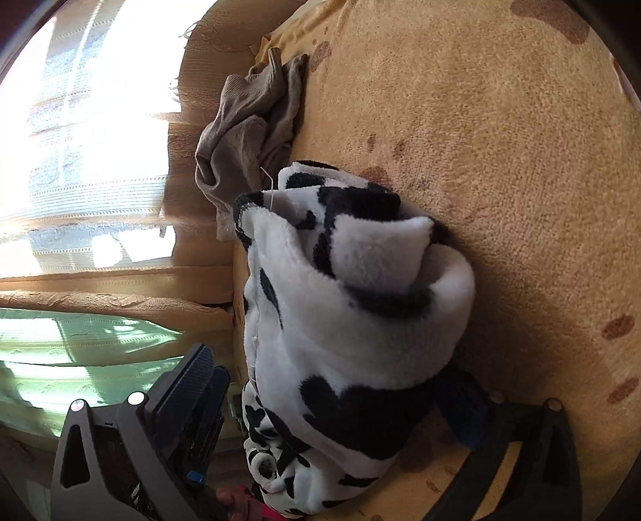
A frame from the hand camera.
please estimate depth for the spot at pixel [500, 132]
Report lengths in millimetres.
67

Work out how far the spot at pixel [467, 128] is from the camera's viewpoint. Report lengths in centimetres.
8.0

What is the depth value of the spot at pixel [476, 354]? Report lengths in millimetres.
89

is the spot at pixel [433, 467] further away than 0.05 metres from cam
yes

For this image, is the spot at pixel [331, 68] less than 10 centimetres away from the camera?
no

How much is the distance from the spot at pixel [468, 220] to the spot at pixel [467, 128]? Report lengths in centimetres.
4.3

